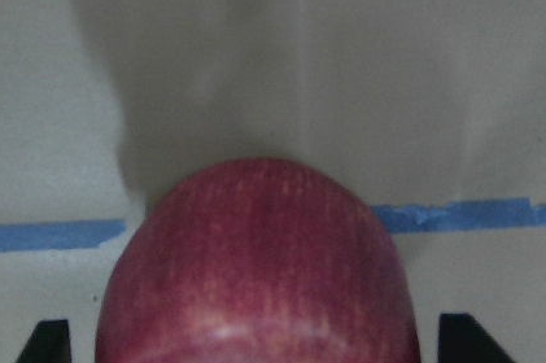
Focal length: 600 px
Query: In the wrist-mounted camera's frame, is an up or a down shift needed to point at the dark apple located at 257,304? Reply in plain English.
Result: Up, in the camera frame.
Query: Work out how far the dark apple located at 257,304 is from the camera's viewpoint. Reply in plain English.
Result: Roughly 11.1 centimeters from the viewpoint.
